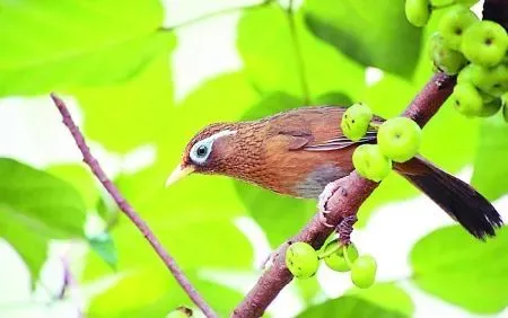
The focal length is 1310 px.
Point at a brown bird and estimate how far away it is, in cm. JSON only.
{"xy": [317, 162], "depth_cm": 84.4}
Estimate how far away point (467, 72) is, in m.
0.587
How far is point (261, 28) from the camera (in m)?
0.880
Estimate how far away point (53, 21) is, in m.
0.877
